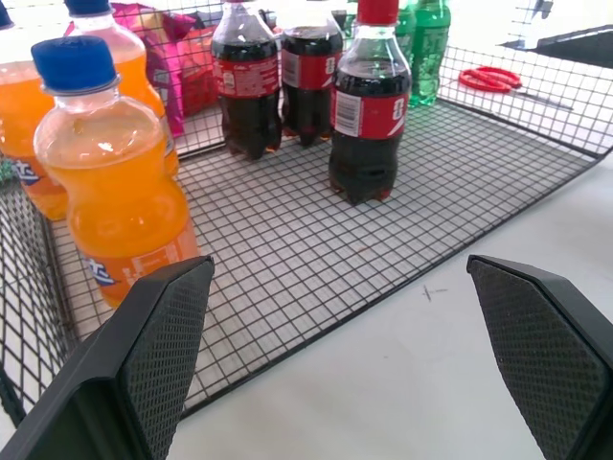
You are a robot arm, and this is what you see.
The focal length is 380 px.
Along the viewing direction, how far away is the surface at [174, 396]?

3.0 inches

Along the viewing direction, how far away is the surface at [237, 157]?

15.6 inches

Along the viewing direction, how far away is the surface at [145, 441]?

2.5 inches

Along the viewing direction, how far away is the surface at [141, 399]?

2.5 inches

